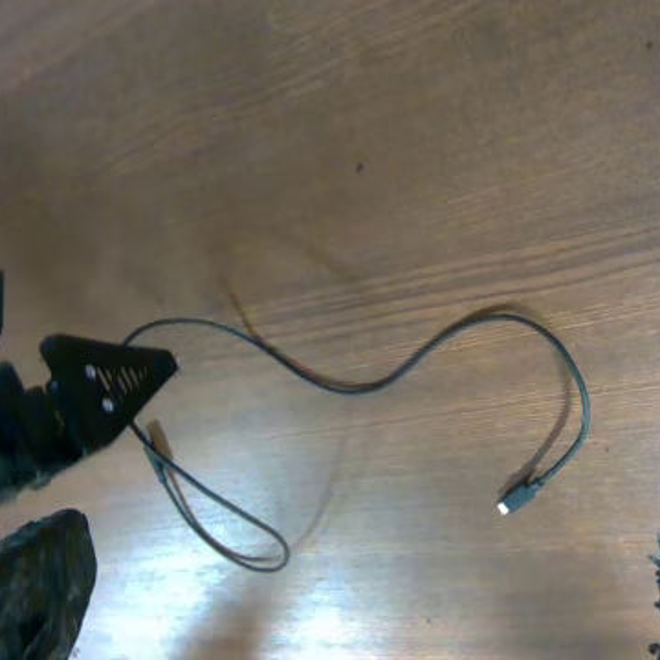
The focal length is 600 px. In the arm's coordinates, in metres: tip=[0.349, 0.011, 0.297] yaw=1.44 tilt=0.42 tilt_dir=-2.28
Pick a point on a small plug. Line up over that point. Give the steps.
Small plug: pixel (521, 494)
Spot straight below the gripper: (556, 294)
Gap right in the picture ≈ -0.015 m
Gap up in the picture ≈ -0.138 m
Picture right, in the arm's axes = (cos(yaw), sin(yaw)) = (cos(1.44), sin(1.44)) = (0.130, 0.991)
Picture up, in the arm's axes = (-sin(yaw), cos(yaw)) = (-0.991, 0.130)
Move = gap right × picture right + gap up × picture up = -0.015 × (0.130, 0.991) + (-0.138) × (-0.991, 0.130) = (0.135, -0.033) m
Target = tip + move = (0.349, 0.011) + (0.135, -0.033) = (0.484, -0.022) m
Length of the move = √(0.135² + (-0.033)²) = 0.139 m
Lined up to begin with (within 0.02 m)? 0.139 ≥ 0.02, so no
